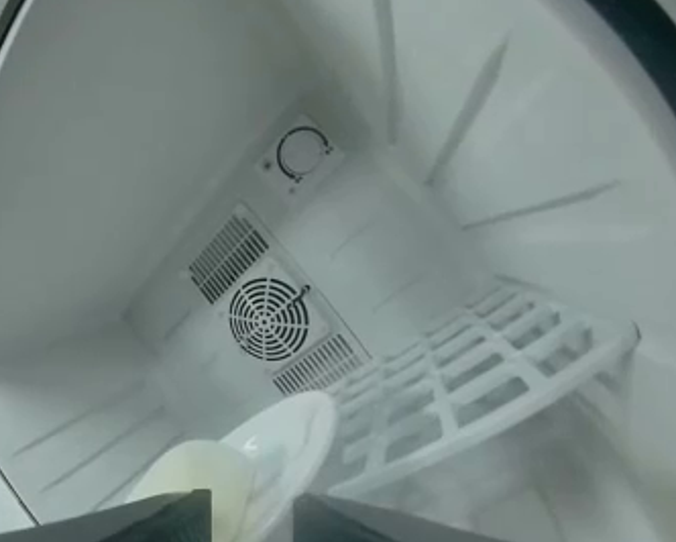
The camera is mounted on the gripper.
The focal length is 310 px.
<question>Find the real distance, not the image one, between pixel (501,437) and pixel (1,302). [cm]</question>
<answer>44.3 centimeters</answer>
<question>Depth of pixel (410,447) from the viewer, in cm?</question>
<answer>11.0 centimeters</answer>
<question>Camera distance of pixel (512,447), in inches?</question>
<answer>9.7 inches</answer>
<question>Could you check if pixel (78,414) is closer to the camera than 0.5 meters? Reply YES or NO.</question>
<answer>YES</answer>
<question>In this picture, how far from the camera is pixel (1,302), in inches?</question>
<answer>5.7 inches</answer>
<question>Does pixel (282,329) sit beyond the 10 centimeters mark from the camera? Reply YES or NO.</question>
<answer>YES</answer>
